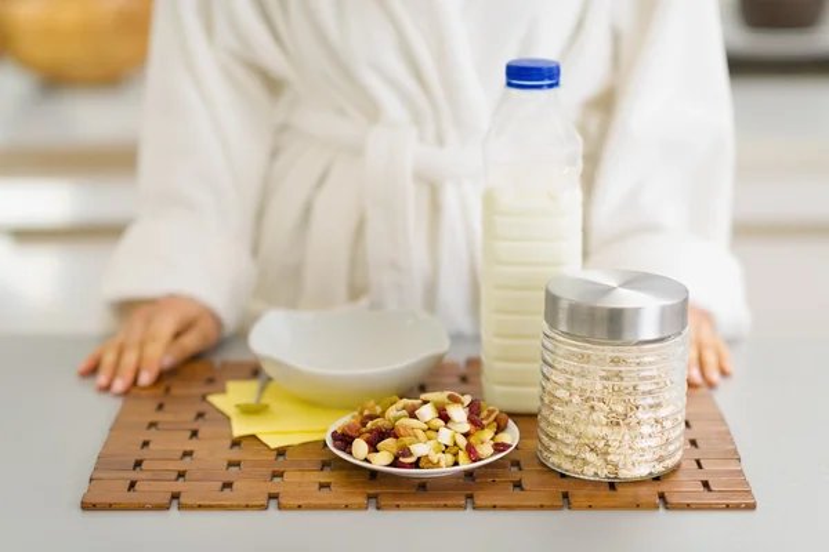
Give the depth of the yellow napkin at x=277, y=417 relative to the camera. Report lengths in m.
1.46 m
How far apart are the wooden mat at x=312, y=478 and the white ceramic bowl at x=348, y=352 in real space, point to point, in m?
0.20 m
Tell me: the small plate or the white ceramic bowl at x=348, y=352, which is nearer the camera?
the small plate
